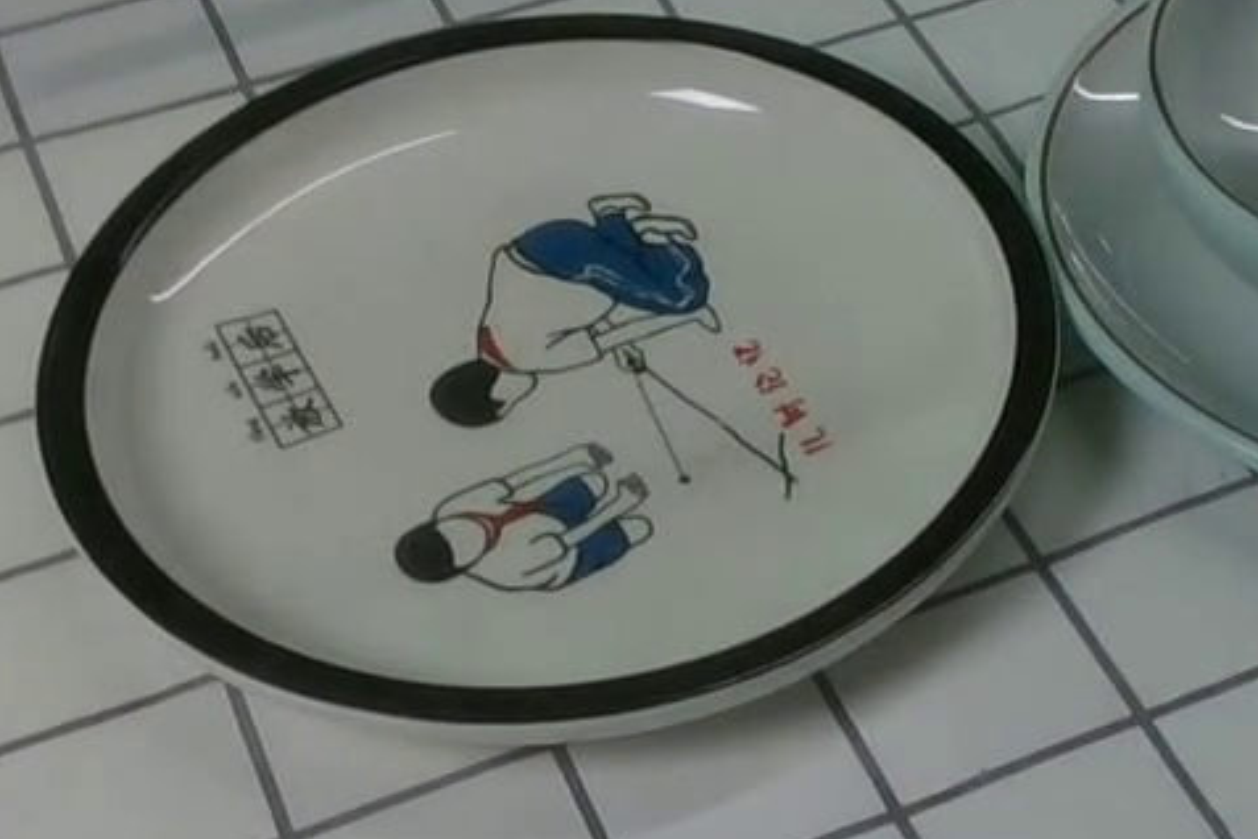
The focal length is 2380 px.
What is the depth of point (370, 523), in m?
0.439
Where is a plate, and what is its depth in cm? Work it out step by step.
Pixel: (547, 362)
Endpoints: (40, 379), (1050, 379)
Span in the image = 1050 − 40 = 1010 px
True span ≈ 18.7 cm
Distance = focal length × true span / span in the image = 2380 × 18.7 / 1010 = 44.1 cm
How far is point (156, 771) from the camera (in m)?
0.411
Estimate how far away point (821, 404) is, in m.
0.458
